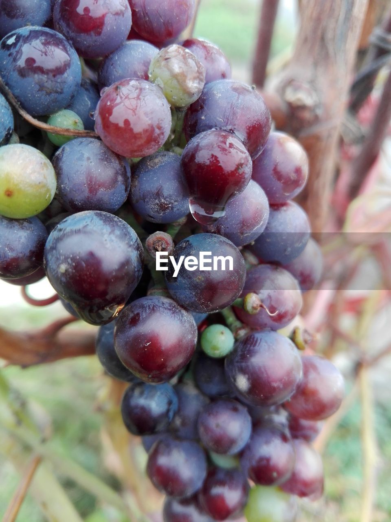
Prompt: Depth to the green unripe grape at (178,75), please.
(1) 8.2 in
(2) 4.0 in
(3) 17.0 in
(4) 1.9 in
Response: (2) 4.0 in

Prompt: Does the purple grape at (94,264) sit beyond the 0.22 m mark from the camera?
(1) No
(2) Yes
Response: (1) No

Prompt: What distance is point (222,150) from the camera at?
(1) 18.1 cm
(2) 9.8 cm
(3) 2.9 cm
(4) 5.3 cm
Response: (2) 9.8 cm

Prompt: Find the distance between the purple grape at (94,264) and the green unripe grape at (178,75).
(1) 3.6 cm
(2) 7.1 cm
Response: (1) 3.6 cm

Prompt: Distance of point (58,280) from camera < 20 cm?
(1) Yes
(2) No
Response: (1) Yes

